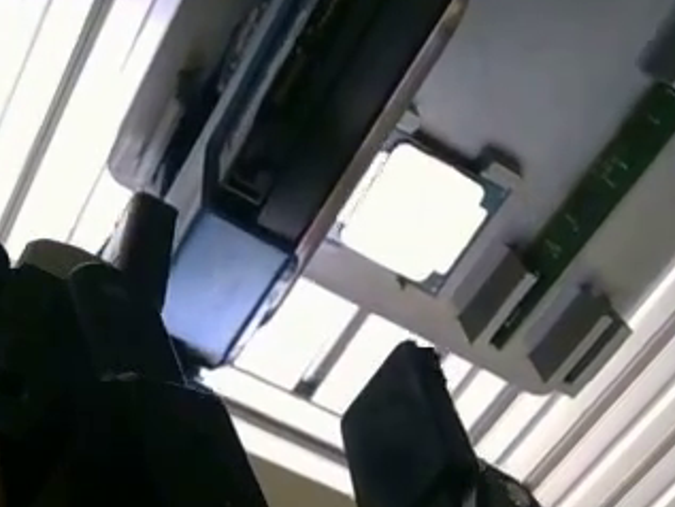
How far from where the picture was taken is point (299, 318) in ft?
1.123

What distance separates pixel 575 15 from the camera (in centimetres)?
29.9

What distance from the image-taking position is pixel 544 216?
1.069 ft

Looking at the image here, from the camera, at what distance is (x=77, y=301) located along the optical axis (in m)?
0.101

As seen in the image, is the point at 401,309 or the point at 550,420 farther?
the point at 550,420

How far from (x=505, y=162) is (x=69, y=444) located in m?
0.249

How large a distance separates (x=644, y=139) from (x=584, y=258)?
0.044 meters

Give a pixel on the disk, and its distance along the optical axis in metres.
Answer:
(333, 28), 0.148 metres

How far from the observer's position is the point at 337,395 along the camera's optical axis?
35.9 centimetres

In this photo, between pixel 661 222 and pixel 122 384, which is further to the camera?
pixel 661 222

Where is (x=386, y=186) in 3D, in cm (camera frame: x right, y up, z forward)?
(1.6, 2.3, 30.2)

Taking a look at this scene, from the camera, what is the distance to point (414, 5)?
147 mm

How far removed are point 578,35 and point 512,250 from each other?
0.254 feet

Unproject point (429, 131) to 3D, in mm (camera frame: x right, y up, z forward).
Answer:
(31, 42, 308)

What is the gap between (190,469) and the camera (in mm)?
78

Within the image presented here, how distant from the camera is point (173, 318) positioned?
0.159 meters

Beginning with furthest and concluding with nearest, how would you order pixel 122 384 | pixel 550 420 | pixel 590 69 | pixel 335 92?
pixel 550 420
pixel 590 69
pixel 335 92
pixel 122 384
